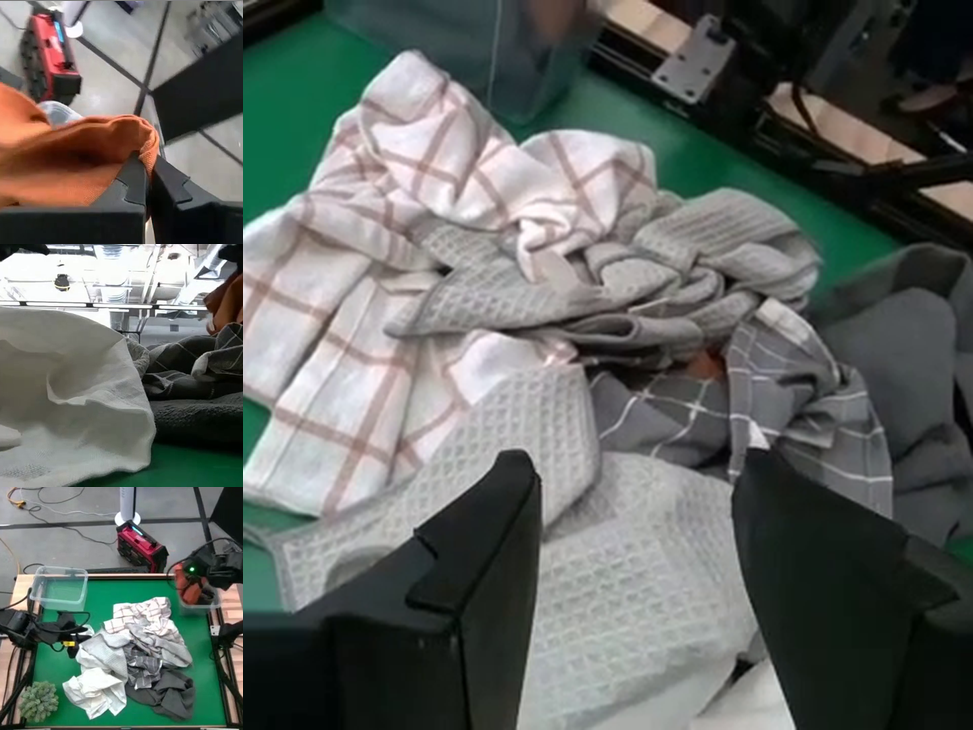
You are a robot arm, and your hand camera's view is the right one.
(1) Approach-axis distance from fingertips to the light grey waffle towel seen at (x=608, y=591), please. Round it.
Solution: 13 cm
